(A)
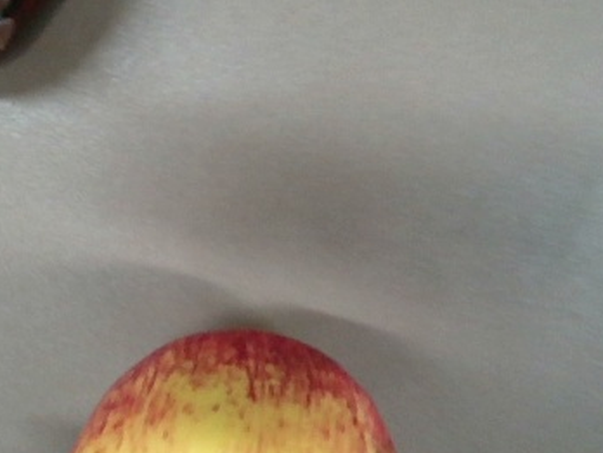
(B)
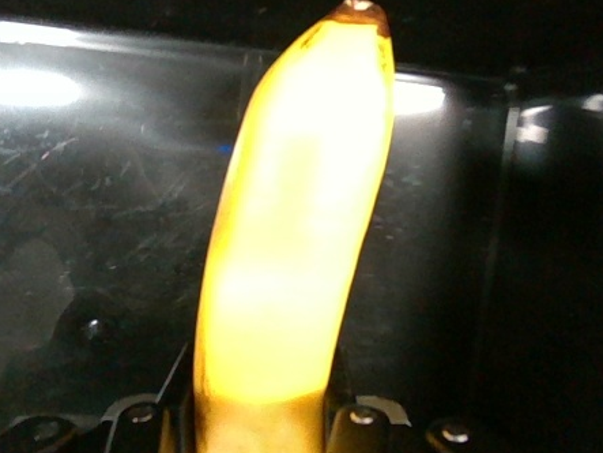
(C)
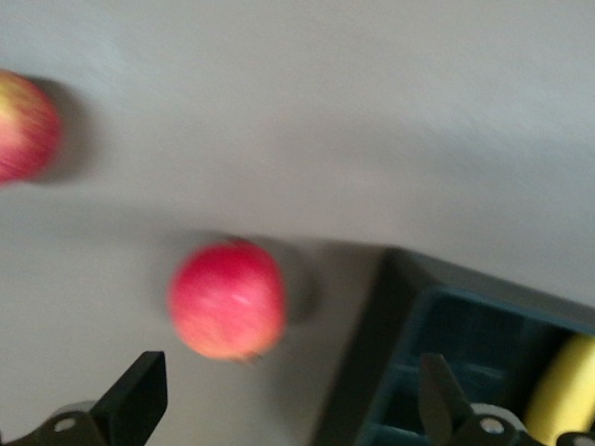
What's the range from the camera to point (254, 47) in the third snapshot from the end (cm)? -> 16.7 cm
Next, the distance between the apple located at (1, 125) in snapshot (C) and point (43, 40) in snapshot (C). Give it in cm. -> 7.9 cm
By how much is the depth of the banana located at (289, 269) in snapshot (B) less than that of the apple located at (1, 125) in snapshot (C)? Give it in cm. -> 12.4 cm
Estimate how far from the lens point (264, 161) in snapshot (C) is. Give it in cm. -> 31.2 cm
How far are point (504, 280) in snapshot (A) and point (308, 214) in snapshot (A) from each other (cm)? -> 5.5 cm
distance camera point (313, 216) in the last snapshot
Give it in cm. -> 32.4 cm
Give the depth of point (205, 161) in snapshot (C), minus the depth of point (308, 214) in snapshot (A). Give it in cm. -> 13.6 cm
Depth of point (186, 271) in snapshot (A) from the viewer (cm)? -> 17.4 cm
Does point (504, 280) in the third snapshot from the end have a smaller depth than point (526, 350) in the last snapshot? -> yes
